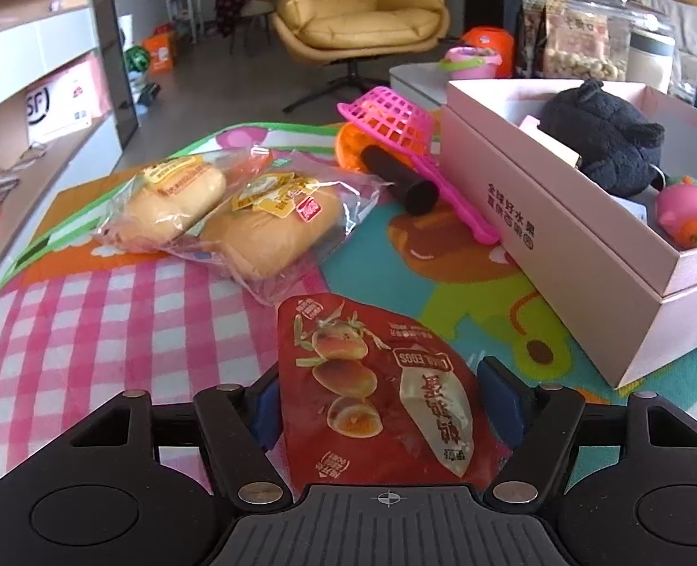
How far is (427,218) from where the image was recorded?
0.824 ft

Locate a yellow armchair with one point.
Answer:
[358,10]

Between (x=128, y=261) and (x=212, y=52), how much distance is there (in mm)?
4085

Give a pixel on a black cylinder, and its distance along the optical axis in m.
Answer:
(404, 177), 0.250 m

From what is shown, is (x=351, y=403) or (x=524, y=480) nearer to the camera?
(x=524, y=480)

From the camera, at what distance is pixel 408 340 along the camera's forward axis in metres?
0.137

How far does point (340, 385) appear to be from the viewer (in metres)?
0.123

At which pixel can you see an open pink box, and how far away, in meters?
(577,264), 0.160 meters

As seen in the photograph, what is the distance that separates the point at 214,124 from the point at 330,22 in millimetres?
807

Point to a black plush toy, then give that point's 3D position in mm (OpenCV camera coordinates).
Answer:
[606, 143], at (155, -84, 217)

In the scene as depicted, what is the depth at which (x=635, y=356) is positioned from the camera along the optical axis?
0.438 feet

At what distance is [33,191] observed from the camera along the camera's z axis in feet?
3.392

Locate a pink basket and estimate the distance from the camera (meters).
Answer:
(392,120), 0.270 meters

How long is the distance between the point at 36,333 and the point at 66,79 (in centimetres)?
173.6

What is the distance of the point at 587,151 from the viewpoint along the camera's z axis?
227 millimetres

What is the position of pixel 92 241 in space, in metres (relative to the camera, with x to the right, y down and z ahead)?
(-0.175, -0.026, 0.255)

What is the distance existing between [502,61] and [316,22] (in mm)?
980

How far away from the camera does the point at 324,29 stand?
58.61 inches

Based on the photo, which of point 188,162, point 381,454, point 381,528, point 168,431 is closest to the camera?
point 381,528

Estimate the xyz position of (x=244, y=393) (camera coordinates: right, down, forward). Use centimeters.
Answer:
(-2.6, 2.7, 10.1)

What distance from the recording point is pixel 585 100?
224 millimetres

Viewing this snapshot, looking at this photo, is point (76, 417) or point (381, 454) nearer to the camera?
point (381, 454)

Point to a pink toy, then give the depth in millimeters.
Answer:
(689, 215), 191 millimeters
